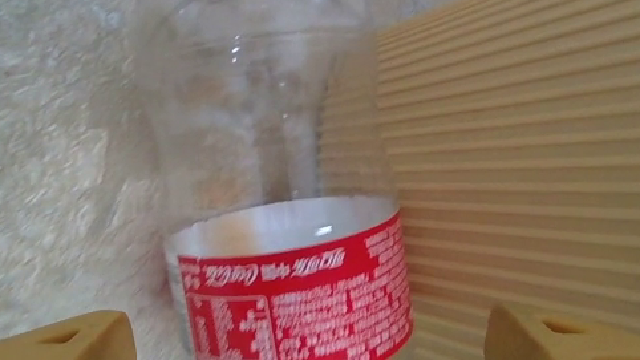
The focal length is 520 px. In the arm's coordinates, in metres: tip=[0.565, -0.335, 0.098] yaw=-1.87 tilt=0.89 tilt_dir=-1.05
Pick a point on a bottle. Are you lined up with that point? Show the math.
Bottle: pixel (280, 262)
Spot straight below the gripper: (240, 311)
Error right in the picture ≈ 0.005 m
Error up in the picture ≈ 0.011 m
Picture right, in the arm's axes = (cos(yaw), sin(yaw)) = (cos(-1.87), sin(-1.87)) = (-0.295, -0.956)
Picture up, in the arm's axes = (-sin(yaw), cos(yaw)) = (0.956, -0.295)
Move = error right × picture right + error up × picture up = 0.005 × (-0.295, -0.956) + 0.011 × (0.956, -0.295) = (0.009, -0.008) m
New position = tip + move = (0.565, -0.335) + (0.009, -0.008) = (0.574, -0.343) m
Distance to move = √(0.009² + (-0.008)²) = 0.012 m
Lined up (within 0.02 m)? 0.012 < 0.02, so yes
